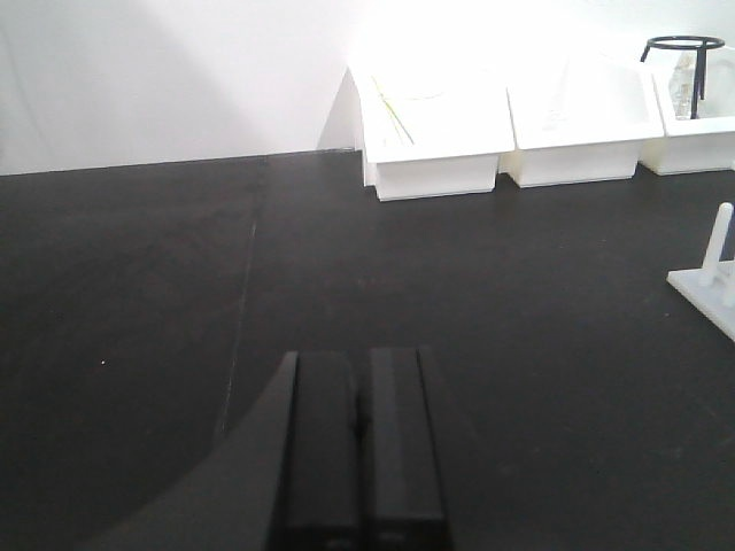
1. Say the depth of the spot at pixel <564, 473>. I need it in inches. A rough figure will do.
12
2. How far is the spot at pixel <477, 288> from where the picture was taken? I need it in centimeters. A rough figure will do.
46
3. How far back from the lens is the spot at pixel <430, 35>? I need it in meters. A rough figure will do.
0.75
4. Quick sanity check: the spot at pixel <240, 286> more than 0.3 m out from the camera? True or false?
true
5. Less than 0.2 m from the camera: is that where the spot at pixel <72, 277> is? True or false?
false
